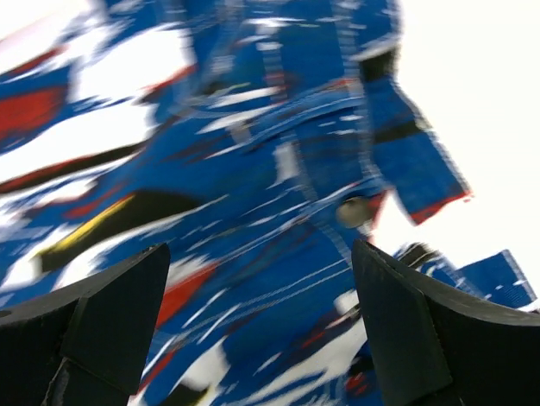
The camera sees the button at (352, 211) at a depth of 0.195 m.
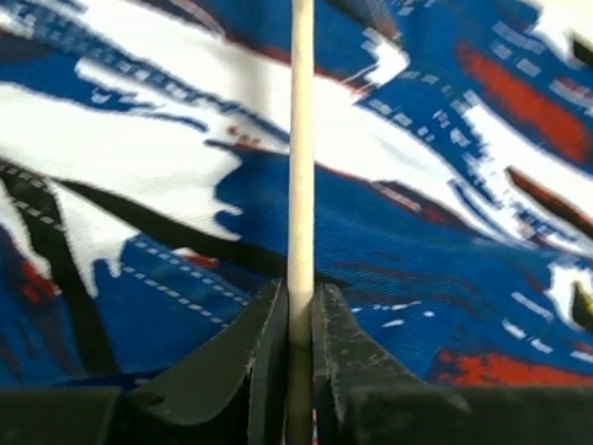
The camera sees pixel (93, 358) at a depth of 0.177 m.
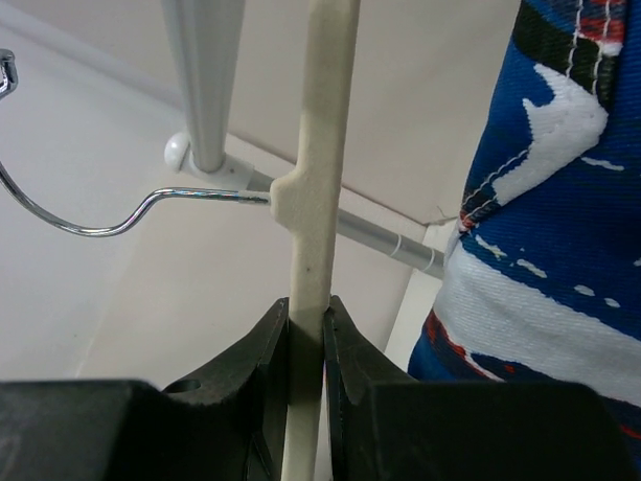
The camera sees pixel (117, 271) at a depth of 0.836 m.
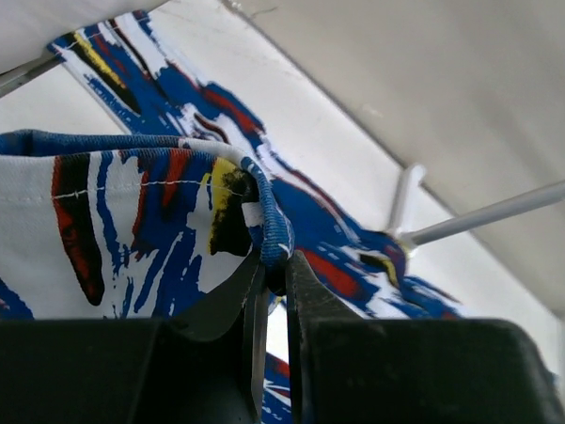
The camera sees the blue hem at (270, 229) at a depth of 0.135 m.
